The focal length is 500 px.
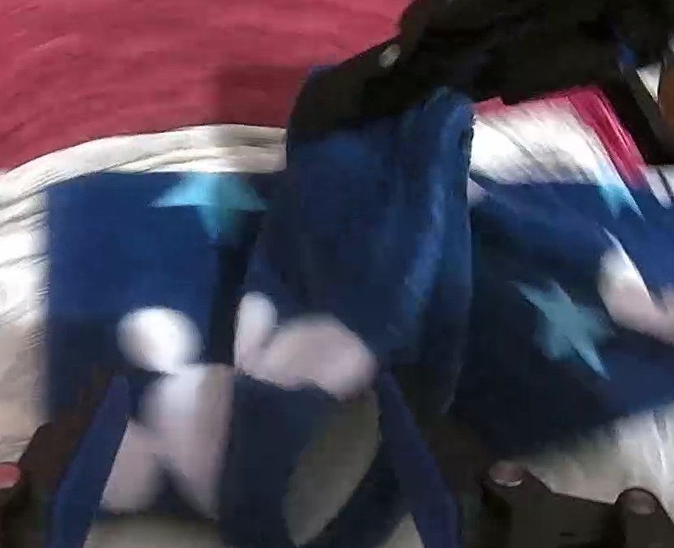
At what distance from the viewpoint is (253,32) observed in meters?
0.256

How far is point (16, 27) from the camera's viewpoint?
178 mm

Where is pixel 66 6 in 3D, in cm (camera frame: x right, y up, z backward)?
(-12.4, 12.9, -18.7)

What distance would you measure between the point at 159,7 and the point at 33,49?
0.223 feet

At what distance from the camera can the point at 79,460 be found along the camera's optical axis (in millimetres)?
83

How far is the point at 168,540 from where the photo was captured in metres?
0.162

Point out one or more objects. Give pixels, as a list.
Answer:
- blue star-printed fleece pants (355, 259)

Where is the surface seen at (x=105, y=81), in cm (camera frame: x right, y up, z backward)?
(-11.7, 10.1, -22.5)

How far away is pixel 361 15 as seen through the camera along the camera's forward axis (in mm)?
290

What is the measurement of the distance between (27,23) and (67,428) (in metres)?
0.199

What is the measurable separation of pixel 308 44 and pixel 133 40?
0.356 feet

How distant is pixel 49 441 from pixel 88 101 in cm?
20.3

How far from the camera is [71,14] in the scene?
19.2 cm

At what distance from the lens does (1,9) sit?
0.168 meters

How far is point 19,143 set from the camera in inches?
8.48
